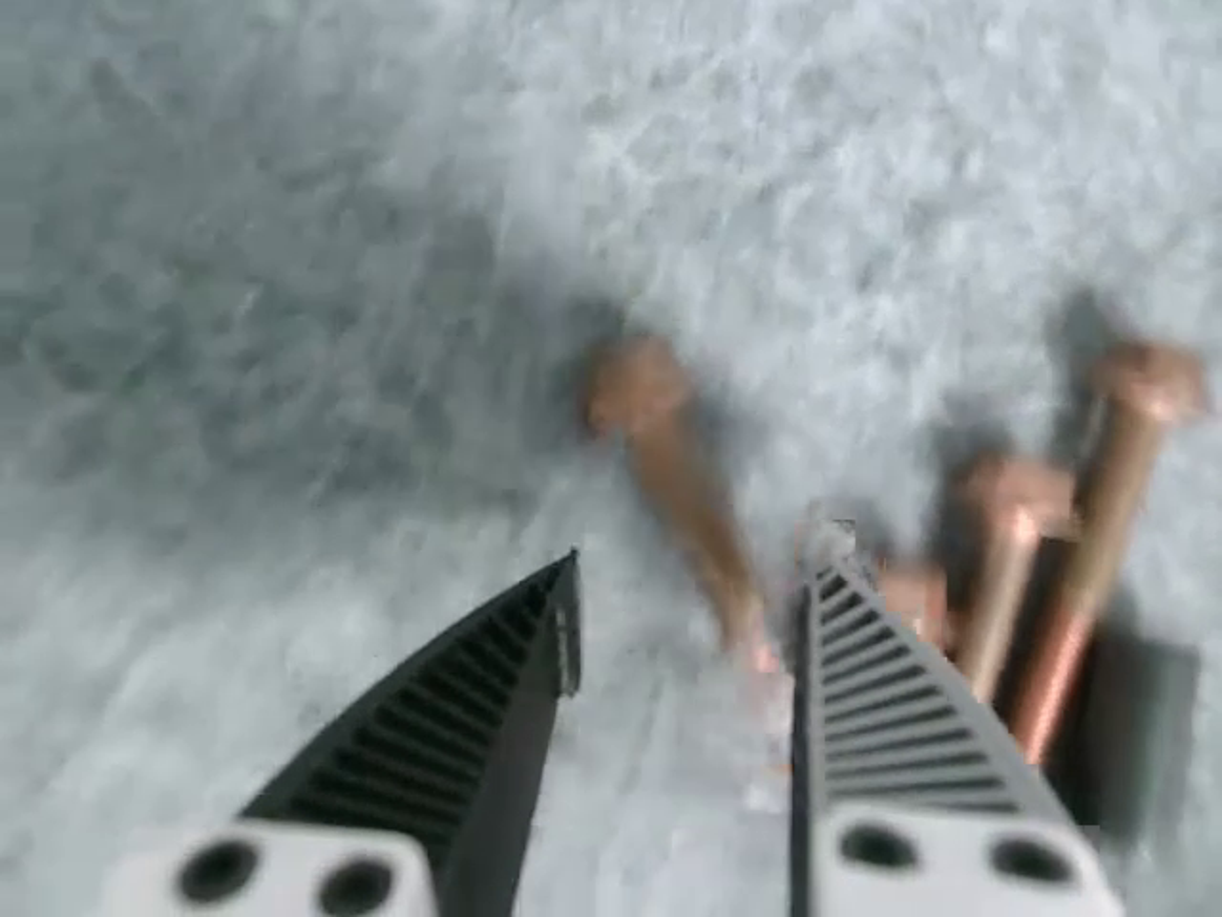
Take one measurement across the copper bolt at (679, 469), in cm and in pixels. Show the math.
Physical span ≈ 4.8 cm
Endpoints: (610, 354), (763, 608)
Span in the image = √((763 − 610)² + (608 − 354)²) = 297 px
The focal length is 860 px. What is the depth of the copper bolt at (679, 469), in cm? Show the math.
Distance from the camera = focal length × physical span ÷ span in the image = 860 × 4.8 ÷ 297 = 13.9 cm
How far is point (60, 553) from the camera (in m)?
0.121
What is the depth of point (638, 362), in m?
0.126
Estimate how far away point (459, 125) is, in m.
0.130
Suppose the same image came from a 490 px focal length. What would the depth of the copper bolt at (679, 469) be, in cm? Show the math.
Distance from the camera = focal length × physical span ÷ span in the image = 490 × 4.8 ÷ 297 = 7.9 cm
